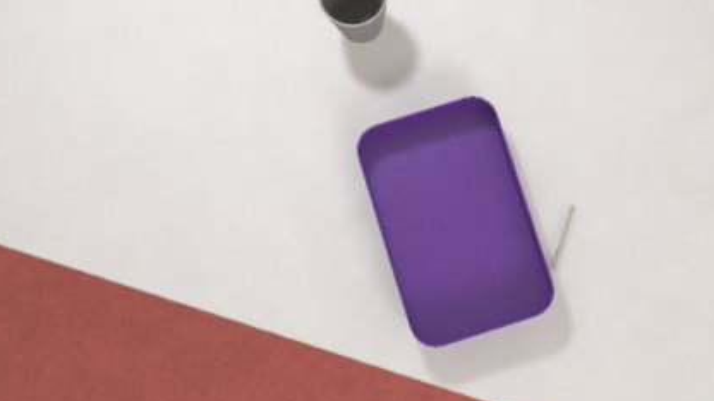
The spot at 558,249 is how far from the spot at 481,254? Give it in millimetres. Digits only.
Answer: 91
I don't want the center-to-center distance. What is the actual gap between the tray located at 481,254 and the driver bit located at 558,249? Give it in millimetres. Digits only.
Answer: 9
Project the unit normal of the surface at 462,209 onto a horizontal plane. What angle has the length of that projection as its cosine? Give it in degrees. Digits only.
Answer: 90
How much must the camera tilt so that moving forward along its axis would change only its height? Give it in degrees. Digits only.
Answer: 9
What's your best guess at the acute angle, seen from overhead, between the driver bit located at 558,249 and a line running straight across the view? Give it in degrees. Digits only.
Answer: 71
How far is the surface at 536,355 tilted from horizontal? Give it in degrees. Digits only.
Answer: 0
